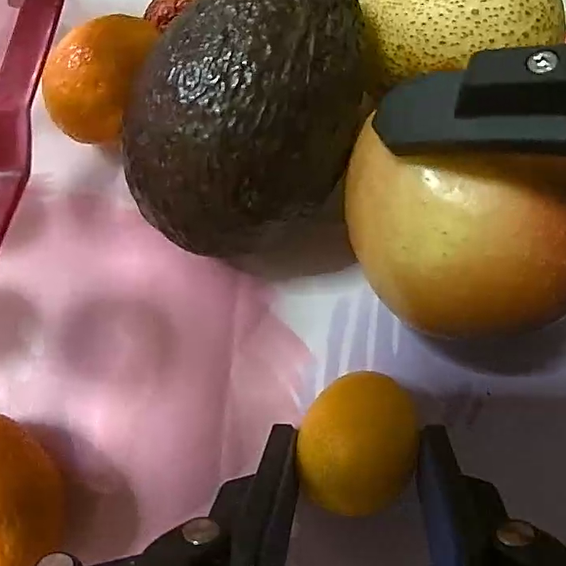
How much is the width of the orange at <359, 433>, in cm?
2.8 centimetres

what depth is the orange at <359, 433> at
(in cm)
10.6 centimetres

